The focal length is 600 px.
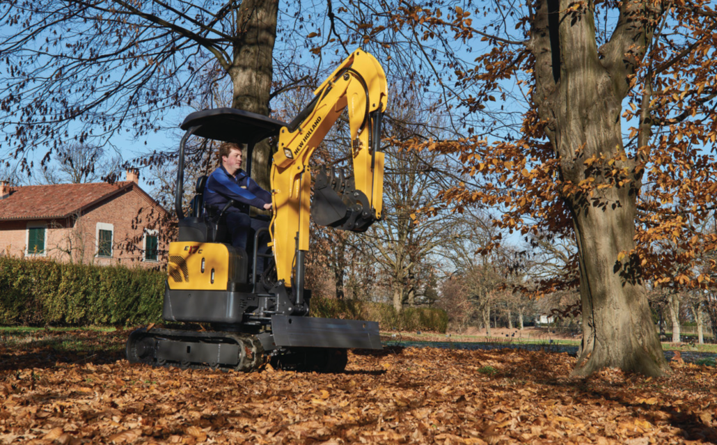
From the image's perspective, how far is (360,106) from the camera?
6.36 meters

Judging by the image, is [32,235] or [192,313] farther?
[32,235]

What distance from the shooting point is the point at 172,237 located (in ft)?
55.7

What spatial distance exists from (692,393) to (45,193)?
35527 millimetres

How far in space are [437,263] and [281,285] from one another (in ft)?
86.1

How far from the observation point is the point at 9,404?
4117mm

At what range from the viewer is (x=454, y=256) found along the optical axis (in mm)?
31438

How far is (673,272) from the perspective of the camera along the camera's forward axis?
850cm

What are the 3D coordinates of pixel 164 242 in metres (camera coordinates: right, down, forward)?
(-5.80, 0.60, 17.84)

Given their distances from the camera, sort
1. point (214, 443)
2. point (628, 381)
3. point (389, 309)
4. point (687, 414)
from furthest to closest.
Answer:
1. point (389, 309)
2. point (628, 381)
3. point (687, 414)
4. point (214, 443)

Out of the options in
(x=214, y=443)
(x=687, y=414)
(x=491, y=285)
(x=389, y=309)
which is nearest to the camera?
(x=214, y=443)

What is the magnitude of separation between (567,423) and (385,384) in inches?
76.9

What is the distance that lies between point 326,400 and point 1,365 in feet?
14.0

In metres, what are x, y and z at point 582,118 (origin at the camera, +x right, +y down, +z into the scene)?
(2.94, -1.36, 7.83)

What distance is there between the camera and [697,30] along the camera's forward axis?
7609mm

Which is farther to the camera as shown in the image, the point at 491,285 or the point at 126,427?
the point at 491,285

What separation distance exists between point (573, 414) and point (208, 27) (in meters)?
8.68

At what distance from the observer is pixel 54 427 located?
360 cm

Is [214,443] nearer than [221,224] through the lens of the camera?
Yes

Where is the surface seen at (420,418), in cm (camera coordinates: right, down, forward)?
(43, 135, 412)

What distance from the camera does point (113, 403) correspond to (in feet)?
14.2

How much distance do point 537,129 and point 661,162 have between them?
6.25 feet

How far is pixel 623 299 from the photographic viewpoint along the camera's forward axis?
731 centimetres
